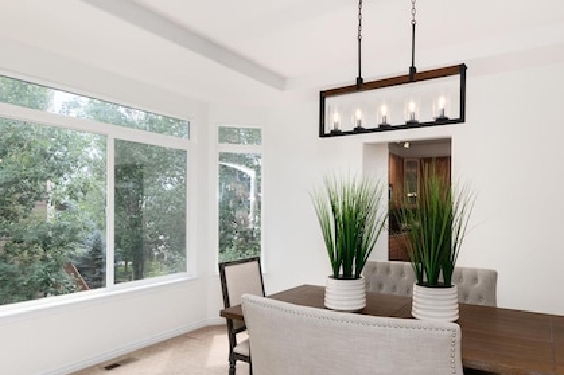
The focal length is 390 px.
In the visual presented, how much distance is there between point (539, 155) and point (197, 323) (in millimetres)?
3788

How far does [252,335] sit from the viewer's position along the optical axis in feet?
5.34

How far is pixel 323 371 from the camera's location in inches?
54.9

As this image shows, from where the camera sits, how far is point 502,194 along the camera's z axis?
320cm

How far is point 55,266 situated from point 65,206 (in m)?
0.50

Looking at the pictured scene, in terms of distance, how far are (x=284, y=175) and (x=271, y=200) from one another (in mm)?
345

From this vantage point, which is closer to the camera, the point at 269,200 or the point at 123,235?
the point at 123,235

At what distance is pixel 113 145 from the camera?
3846 mm

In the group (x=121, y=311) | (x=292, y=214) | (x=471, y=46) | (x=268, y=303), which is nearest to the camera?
(x=268, y=303)

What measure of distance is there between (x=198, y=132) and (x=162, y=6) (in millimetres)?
1818

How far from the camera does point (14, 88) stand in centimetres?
324

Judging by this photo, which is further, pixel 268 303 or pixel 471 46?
pixel 471 46

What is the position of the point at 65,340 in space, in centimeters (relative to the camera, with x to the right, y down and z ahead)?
(-172, 124, 331)

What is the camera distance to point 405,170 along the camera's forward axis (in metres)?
5.38

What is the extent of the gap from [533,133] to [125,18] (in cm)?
316

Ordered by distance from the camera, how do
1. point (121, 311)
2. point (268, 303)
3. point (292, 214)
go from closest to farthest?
point (268, 303) → point (121, 311) → point (292, 214)

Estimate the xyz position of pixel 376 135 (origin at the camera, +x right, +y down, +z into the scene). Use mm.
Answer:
(957, -520, 3910)

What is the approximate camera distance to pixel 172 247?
14.3 feet

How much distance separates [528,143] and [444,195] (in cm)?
180

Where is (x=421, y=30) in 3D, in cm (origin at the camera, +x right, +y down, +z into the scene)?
(107, -119, 297)

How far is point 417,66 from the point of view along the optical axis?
132 inches

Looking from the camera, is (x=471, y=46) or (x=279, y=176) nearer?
(x=471, y=46)

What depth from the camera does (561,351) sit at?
1.50 metres
